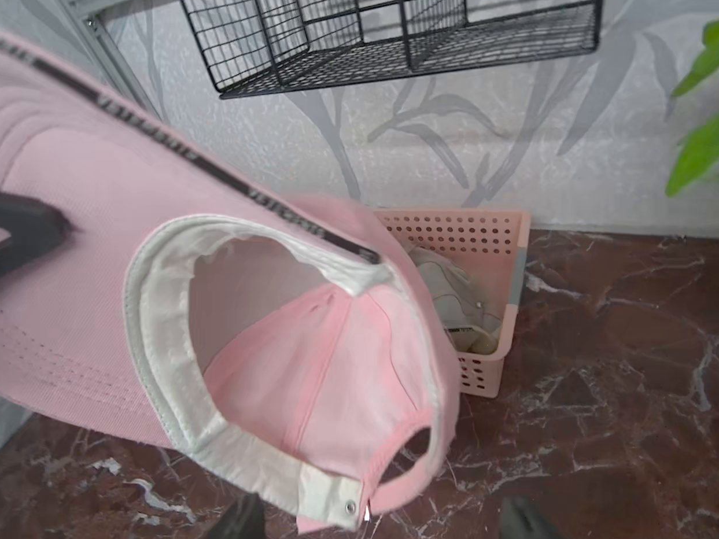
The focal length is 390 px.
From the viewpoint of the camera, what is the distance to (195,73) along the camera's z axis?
2.261 feet

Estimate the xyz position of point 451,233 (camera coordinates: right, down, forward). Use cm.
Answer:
(12.7, -4.4, 52.9)

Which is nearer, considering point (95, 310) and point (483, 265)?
point (95, 310)

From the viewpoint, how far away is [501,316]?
18.18 inches

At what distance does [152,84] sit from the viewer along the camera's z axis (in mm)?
748

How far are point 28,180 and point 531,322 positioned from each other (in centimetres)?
45.4

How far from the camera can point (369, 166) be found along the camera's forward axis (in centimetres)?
65.9

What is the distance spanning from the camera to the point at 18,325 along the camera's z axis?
180mm

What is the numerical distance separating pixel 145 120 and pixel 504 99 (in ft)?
1.610

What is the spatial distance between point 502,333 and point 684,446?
0.177 metres

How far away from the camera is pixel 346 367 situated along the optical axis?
0.230 metres

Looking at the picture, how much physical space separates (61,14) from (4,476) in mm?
661

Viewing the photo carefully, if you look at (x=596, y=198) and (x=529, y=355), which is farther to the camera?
(x=596, y=198)

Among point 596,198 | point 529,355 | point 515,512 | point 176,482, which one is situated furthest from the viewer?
point 596,198

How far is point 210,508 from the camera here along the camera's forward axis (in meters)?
0.416

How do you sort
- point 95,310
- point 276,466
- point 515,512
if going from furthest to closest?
1. point 276,466
2. point 95,310
3. point 515,512

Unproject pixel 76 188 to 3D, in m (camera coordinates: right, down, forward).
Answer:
(-0.105, -0.028, 0.153)

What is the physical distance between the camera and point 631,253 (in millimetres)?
476

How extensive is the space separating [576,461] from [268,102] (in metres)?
0.633

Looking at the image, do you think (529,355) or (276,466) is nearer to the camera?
(276,466)

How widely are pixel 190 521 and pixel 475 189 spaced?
21.54 inches

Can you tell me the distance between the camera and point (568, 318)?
440 mm

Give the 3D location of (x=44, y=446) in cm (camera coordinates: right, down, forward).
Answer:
(-43.7, 23.2, 55.7)
